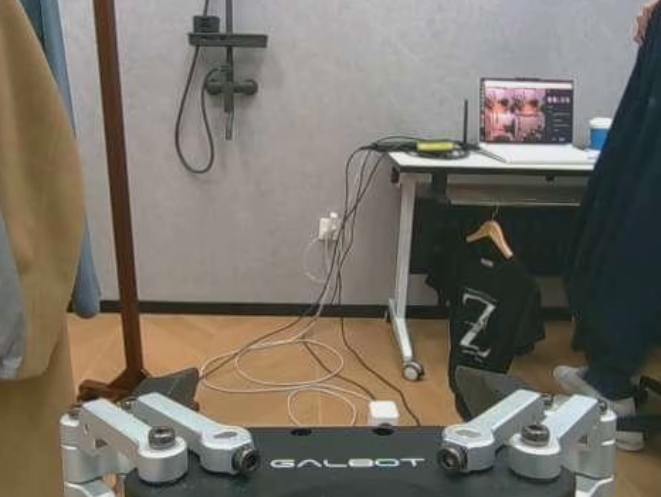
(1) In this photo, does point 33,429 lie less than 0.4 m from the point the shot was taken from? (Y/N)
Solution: N.
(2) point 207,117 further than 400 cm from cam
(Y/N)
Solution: N.
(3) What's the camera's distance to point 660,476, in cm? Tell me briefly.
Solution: The camera sees point 660,476 at a depth of 151.5 cm.
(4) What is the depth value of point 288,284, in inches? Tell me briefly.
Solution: Looking through the camera, point 288,284 is about 92.8 in away.
